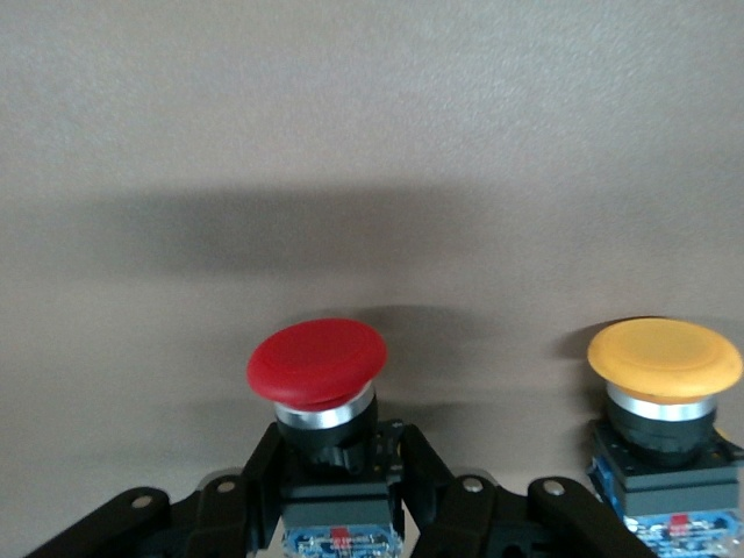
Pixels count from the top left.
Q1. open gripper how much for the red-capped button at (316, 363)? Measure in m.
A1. It's about 0.04 m across.

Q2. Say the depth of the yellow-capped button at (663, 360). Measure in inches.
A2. Roughly 5 in.

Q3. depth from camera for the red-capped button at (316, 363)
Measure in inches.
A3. That's 5 in.

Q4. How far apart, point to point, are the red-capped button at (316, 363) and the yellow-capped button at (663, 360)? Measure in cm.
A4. 9 cm

